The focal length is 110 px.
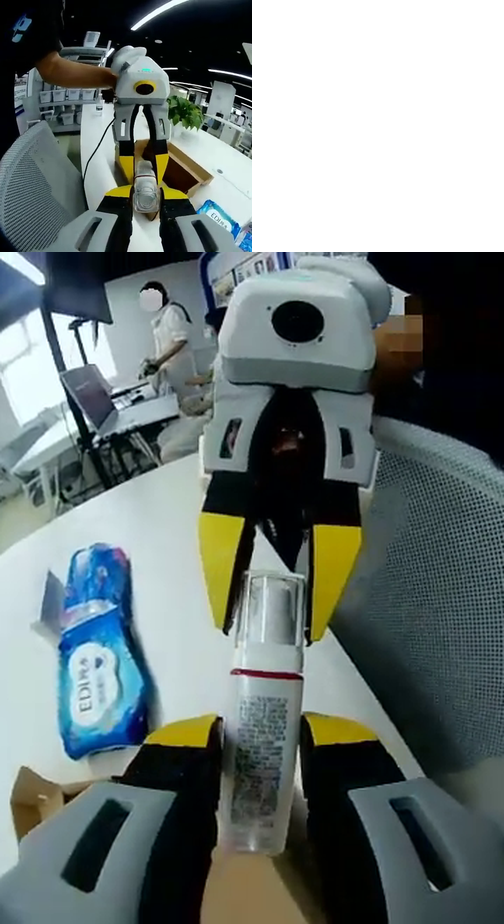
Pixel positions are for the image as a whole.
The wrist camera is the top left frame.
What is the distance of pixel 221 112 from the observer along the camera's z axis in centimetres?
389.4

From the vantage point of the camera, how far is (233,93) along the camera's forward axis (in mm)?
3382

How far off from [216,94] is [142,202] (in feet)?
20.429

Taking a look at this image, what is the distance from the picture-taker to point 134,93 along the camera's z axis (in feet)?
0.476

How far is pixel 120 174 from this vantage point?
374 millimetres

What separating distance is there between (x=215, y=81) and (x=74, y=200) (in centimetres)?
651.4

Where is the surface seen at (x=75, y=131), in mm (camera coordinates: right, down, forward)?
(-1219, 96, 2463)

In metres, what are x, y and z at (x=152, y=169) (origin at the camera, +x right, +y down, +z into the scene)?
(0.038, 0.064, 0.151)

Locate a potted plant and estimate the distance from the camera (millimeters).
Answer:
(186, 113), 653 millimeters

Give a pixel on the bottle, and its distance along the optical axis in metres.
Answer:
[146,193], 0.090 metres

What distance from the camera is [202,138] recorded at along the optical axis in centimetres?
79.9

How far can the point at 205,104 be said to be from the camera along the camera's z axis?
475.2 centimetres

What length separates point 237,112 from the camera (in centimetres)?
361.9

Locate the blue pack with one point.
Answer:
(220,221)

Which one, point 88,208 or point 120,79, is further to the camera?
point 88,208

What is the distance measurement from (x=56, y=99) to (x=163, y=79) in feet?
7.836

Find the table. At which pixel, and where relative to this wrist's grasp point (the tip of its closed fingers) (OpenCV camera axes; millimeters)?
(225,163), offset (565, 155, 328)

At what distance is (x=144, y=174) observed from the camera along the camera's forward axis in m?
0.133

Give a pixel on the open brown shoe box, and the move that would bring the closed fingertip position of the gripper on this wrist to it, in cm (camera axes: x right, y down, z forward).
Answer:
(191,167), offset (24.6, 11.4, 28.0)

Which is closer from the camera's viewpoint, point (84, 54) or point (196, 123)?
point (196, 123)

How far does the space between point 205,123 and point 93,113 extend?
4592mm

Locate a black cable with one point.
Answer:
[95,151]

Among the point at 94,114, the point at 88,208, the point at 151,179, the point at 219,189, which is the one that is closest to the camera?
the point at 151,179
